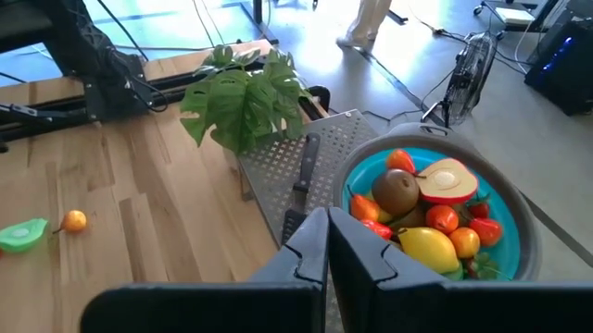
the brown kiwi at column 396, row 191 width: 0.046 meters
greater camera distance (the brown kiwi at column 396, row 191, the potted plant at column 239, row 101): The potted plant
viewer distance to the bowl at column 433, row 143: 0.355 meters
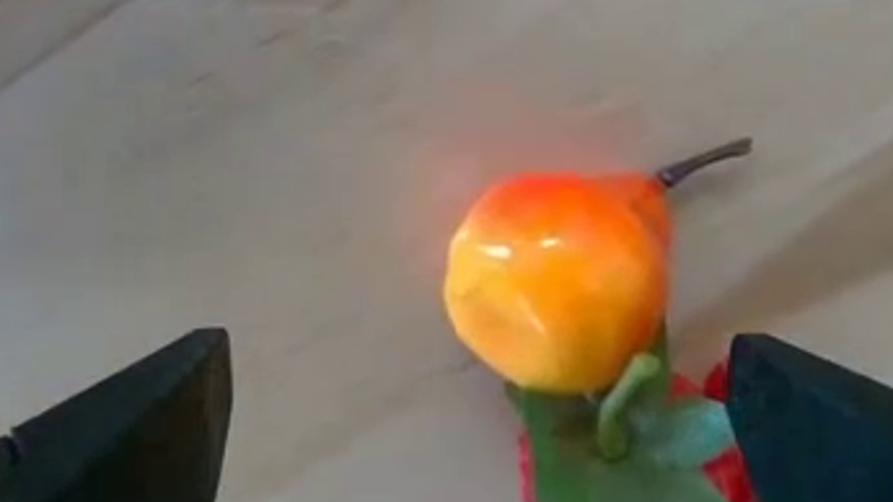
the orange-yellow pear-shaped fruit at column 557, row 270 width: 0.030 meters
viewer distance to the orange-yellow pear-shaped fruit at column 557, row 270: 0.108 meters
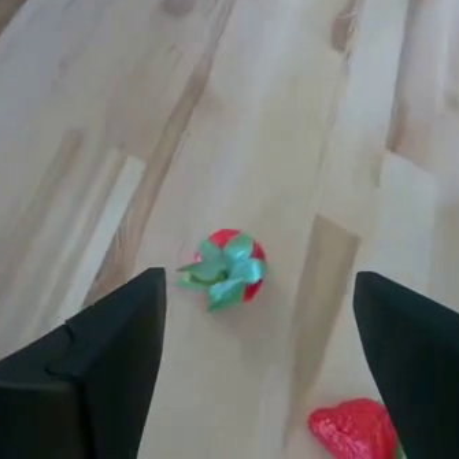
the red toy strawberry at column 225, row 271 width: 0.031 meters
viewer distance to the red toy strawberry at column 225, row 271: 0.184 meters
